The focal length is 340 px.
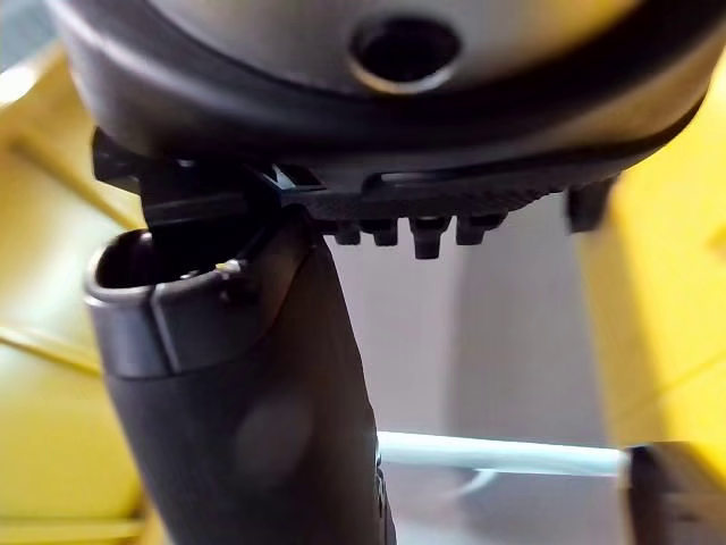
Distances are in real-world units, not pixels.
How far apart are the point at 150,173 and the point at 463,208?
66 millimetres

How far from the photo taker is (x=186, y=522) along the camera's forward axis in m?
0.062

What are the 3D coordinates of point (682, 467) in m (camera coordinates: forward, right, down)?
(0.080, 0.074, 0.045)

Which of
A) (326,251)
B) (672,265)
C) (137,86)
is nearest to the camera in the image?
(137,86)

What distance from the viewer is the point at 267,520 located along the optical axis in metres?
0.063

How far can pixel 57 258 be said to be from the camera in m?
0.154

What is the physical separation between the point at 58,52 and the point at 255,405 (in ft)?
0.775

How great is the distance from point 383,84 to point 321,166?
0.017 metres

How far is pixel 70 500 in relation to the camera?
15.9 cm

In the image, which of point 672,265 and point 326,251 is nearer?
point 326,251

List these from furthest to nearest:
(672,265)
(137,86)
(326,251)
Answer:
1. (672,265)
2. (326,251)
3. (137,86)

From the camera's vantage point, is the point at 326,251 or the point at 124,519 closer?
the point at 326,251

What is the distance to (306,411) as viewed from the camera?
6.1 centimetres

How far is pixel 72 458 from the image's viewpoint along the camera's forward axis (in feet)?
0.534

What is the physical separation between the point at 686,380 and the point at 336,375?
0.133m

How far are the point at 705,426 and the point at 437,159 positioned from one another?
138mm

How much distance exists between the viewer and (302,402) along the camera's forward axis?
61 millimetres

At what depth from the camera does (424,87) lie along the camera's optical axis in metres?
0.053

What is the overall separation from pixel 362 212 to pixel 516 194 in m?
0.035

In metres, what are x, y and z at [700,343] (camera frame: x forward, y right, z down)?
(0.118, 0.115, 0.022)

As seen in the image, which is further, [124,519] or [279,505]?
[124,519]

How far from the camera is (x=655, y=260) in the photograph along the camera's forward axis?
13.8cm

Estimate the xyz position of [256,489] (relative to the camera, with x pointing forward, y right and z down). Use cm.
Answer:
(6.0, -2.0, 3.7)
